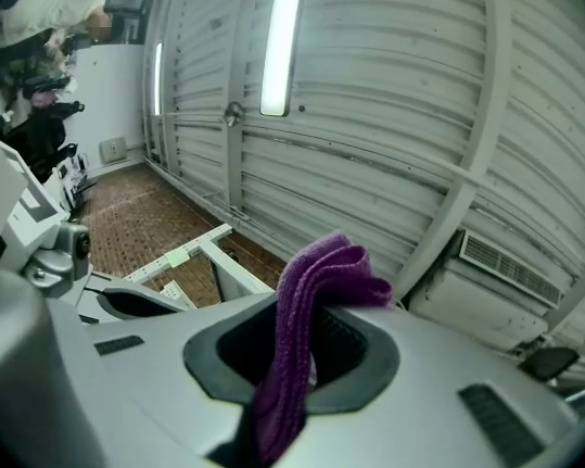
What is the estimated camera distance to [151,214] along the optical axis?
67.96 inches

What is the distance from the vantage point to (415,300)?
104.7 centimetres

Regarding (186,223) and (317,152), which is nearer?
(317,152)

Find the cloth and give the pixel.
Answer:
[307, 331]

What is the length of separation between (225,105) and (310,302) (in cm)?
181.4

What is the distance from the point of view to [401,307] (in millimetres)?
1117

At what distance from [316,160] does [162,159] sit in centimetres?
359.4

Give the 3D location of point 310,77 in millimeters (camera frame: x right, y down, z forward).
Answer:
(137, -1181, 913)

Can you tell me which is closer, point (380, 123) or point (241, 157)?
point (380, 123)

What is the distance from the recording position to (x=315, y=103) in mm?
1016

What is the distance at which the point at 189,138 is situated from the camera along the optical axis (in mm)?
2167

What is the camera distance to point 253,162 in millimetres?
1653

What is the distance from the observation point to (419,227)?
1.045m

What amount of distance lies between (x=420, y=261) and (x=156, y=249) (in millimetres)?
2235

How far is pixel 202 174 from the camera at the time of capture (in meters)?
2.360

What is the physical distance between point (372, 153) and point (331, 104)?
47.7 centimetres

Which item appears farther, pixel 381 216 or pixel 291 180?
pixel 291 180

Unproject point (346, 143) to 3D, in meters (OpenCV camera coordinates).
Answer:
(0.400, -0.655, 1.051)
